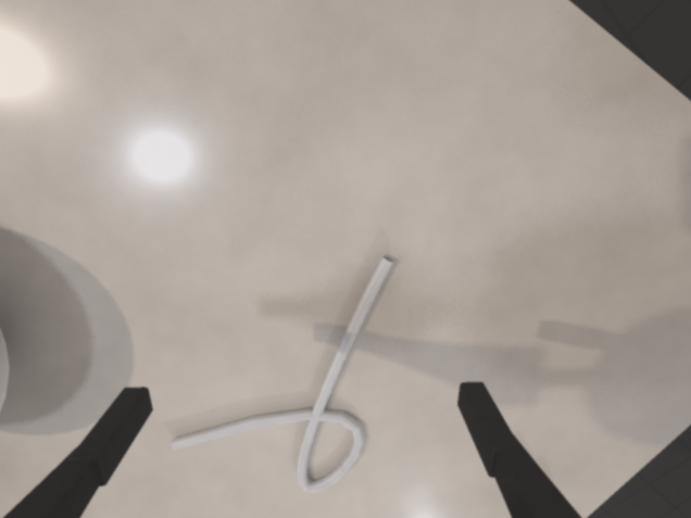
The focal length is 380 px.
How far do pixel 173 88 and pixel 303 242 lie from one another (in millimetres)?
87

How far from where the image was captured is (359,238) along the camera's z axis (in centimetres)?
18.5

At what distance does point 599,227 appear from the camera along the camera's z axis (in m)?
0.19

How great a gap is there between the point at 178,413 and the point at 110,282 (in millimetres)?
85

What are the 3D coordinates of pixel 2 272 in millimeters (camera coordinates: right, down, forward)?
(-169, 6, 185)

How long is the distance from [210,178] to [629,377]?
25.6cm

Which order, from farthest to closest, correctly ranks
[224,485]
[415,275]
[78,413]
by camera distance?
1. [224,485]
2. [78,413]
3. [415,275]

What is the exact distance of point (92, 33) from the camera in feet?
0.50

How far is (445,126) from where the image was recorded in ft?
0.55

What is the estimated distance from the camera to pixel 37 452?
225 mm

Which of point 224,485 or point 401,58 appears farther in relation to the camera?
point 224,485

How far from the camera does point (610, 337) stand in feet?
0.69

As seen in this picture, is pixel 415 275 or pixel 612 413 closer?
pixel 415 275

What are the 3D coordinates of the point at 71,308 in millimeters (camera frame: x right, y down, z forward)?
(-141, 26, 193)

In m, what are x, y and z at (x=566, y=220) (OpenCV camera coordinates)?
(0.109, -0.019, 0.185)

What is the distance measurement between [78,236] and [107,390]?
9.0 centimetres

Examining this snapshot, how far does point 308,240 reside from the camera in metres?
0.18

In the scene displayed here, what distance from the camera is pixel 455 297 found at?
7.79 inches

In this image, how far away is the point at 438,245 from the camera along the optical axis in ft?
0.62

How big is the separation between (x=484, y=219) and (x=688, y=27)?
0.11 meters

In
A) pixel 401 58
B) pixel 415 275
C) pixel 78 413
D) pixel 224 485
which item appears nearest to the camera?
pixel 401 58

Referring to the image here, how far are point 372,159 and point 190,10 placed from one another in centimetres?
9.4
